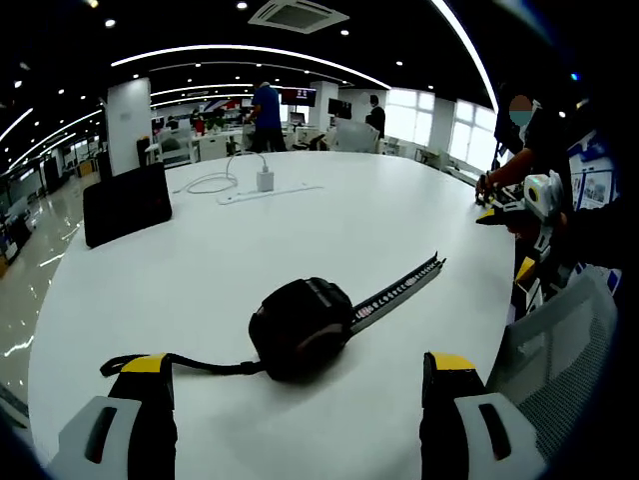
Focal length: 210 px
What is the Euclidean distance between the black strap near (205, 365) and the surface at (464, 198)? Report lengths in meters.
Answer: Best guess: 1.164 m.
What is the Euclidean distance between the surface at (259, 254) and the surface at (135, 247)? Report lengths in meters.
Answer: Best guess: 0.244 m.
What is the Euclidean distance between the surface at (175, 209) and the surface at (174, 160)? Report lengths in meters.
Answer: Best guess: 2.708 m.
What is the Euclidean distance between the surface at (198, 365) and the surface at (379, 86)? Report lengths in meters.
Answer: Best guess: 7.006 m.
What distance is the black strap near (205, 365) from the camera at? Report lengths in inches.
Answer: About 6.2 in from the camera.
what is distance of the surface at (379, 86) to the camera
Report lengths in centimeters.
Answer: Looks like 451.5 cm.
